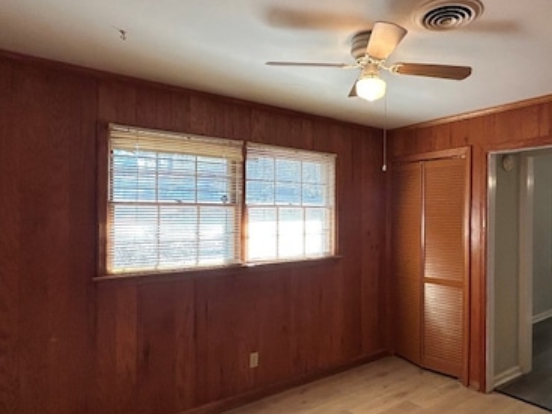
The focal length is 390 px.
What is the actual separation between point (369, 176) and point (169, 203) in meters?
2.03

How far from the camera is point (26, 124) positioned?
103 inches

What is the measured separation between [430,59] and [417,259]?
2.18 metres

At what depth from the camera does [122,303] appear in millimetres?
2815

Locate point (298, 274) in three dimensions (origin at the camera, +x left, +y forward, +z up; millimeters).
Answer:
(-238, 3503, -620)

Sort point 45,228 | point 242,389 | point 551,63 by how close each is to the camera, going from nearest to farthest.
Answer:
1. point 551,63
2. point 45,228
3. point 242,389

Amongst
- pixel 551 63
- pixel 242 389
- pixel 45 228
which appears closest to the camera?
pixel 551 63

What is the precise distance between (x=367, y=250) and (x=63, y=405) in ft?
8.85

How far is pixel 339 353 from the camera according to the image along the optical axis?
3696 mm

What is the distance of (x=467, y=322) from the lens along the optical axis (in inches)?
126

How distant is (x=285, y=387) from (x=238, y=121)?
2305mm

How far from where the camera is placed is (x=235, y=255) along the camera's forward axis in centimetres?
321

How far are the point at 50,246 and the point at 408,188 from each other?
300cm

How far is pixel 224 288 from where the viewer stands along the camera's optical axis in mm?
3158

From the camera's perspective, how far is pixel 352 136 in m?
3.86

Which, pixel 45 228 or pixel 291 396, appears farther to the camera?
pixel 291 396

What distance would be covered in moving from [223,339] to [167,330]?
0.44 m

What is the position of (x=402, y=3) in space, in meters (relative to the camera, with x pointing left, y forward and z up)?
(-0.55, 1.59, 0.86)

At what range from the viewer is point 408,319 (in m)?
3.82

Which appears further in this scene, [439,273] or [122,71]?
[439,273]

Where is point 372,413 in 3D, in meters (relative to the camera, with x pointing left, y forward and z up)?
(-0.76, 2.87, -1.61)

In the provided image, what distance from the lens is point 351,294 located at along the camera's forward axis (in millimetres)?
3799

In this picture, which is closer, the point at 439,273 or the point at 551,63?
the point at 551,63
